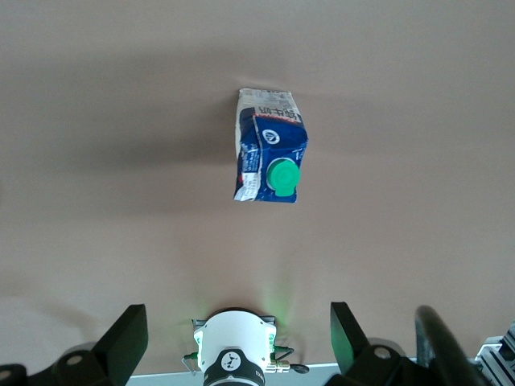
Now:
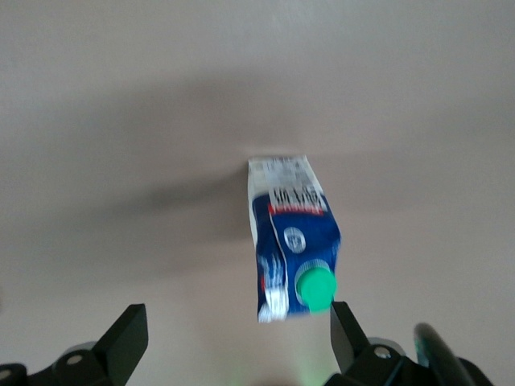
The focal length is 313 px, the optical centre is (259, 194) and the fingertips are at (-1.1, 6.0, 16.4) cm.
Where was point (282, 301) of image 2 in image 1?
[255, 183]
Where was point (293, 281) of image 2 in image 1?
[265, 167]
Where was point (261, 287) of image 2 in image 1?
[239, 173]
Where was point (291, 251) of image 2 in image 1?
[266, 141]
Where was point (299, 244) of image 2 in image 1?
[274, 139]
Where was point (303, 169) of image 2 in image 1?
[286, 99]
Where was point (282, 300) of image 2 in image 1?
[255, 182]
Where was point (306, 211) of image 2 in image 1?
[283, 119]
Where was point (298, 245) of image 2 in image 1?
[273, 139]
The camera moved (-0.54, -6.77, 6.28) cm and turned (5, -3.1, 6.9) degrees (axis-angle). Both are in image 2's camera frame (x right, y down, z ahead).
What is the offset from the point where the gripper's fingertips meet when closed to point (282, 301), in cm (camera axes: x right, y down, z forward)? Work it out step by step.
Same point in image 1: (255, 183)
Lens distortion: small
Corrected for the turn = (255, 183) rotated by (-5, 3.1, -6.9) degrees = (272, 210)
Parallax in y = 210 - 301 = -91 px
Pixels from centre = 210 - 194 = 16 px
Depth = (focal length × move down - pixels from centre × move ahead) / parallax = (313 × (-6.77) - 16 × 6.28) / (-91) = (-2119.01 - 100.48) / (-91) = -2219.49 / (-91) = 24.4 cm
Right of the camera = (x - centre x) × depth / focal length = (282 - 259) × 24.4 / 313 = 1.8 cm
Down from the camera = (y - centre y) × depth / focal length = (301 - 194) × 24.4 / 313 = 8.3 cm
From the fingertips = (right, down, depth) - fingertips = (1.8, 8.3, 24.4) - (-1.1, 6.0, 16.4) = (2.9, 2.3, 8.0) cm
Would the fingertips close on that exact spot? no
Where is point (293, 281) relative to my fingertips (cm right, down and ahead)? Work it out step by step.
Same point in image 1: (265, 167)
Lens distortion: small
Corrected for the turn = (265, 167) rotated by (-5, 3.1, -6.9) degrees = (280, 193)
Parallax in y = 193 - 281 = -88 px
Pixels from centre = 193 - 194 = -1 px
Depth = (focal length × move down - pixels from centre × move ahead) / parallax = (313 × (-6.77) - (-1) × 6.28) / (-88) = (-2119.01 - (-6.28)) / (-88) = -2112.73 / (-88) = 24.0 cm
Right of the camera = (x - centre x) × depth / focal length = (293 - 259) × 24.0 / 313 = 2.6 cm
Down from the camera = (y - centre y) × depth / focal length = (281 - 194) × 24.0 / 313 = 6.7 cm
From the fingertips = (right, down, depth) - fingertips = (2.6, 6.7, 24.0) - (-1.1, 6.0, 16.4) = (3.7, 0.7, 7.6) cm
Would the fingertips close on that exact spot? no
